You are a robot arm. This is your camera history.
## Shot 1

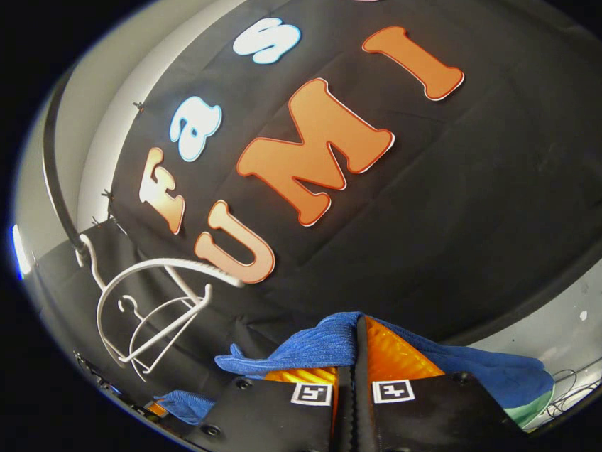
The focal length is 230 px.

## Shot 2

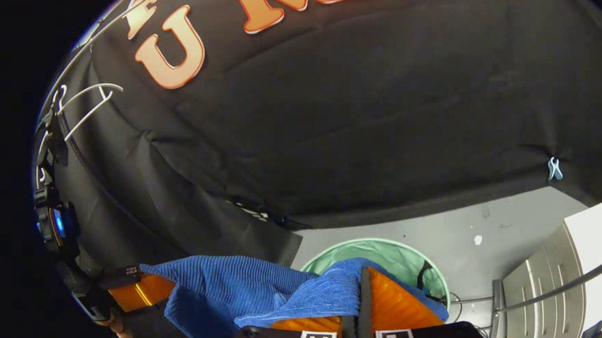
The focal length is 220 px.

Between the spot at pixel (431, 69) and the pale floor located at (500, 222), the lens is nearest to the spot at pixel (431, 69).
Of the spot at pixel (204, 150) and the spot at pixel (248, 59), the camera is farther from the spot at pixel (204, 150).
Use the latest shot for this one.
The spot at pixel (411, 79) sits 0.520 meters from the camera.
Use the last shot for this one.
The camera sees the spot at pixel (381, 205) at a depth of 0.966 meters.
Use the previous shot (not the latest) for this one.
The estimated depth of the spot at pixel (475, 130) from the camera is 0.417 meters.
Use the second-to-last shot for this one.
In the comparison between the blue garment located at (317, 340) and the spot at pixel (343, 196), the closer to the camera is the blue garment located at (317, 340).
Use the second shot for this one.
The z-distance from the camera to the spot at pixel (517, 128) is 0.497 meters.
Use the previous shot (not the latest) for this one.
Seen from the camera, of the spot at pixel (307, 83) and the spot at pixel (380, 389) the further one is the spot at pixel (307, 83).
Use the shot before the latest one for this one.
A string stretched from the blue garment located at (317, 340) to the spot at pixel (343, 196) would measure 0.523 meters.
